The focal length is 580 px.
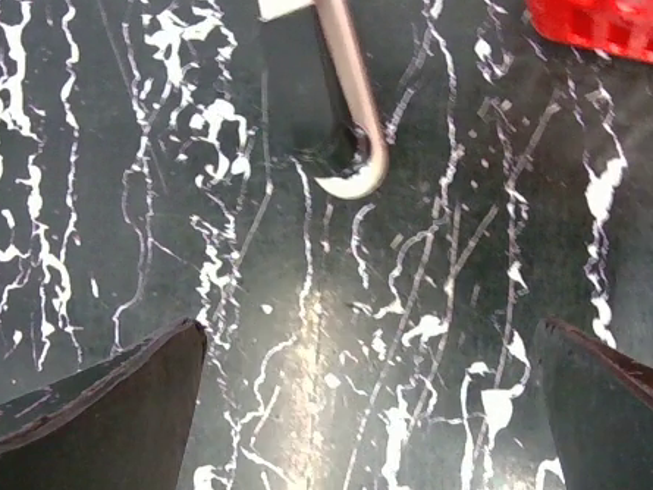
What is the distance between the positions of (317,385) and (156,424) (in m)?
0.17

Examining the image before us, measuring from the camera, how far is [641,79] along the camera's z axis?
24.0 cm

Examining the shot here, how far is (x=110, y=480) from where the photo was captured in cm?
9.9

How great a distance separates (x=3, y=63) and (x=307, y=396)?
257mm

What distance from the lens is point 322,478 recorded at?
0.28 m

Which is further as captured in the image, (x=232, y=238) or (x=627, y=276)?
(x=232, y=238)

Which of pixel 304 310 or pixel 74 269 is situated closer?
pixel 304 310

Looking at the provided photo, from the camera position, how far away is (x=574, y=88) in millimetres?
249

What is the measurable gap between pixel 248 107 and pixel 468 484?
214 millimetres

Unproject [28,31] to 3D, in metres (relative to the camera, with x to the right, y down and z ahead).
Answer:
(-0.167, -0.120, 0.340)

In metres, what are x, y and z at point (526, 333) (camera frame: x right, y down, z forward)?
(0.091, 0.041, 0.255)

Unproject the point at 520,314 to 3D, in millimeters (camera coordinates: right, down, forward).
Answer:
(89, 32, 255)

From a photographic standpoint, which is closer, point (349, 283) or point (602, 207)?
point (602, 207)

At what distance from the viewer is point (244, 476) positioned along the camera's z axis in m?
0.30

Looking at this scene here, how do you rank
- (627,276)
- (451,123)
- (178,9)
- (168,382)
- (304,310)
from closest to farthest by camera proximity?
(168,382) < (627,276) < (451,123) < (304,310) < (178,9)

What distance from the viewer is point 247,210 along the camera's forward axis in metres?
0.30

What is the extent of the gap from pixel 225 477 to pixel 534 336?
0.17 m

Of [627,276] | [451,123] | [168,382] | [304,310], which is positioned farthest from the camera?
[304,310]

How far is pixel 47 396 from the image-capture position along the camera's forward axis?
0.10 m

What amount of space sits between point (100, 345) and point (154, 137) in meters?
0.12

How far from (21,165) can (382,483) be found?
0.870 ft

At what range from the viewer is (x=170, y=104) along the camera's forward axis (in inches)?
12.28

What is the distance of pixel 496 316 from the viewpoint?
10.19 inches
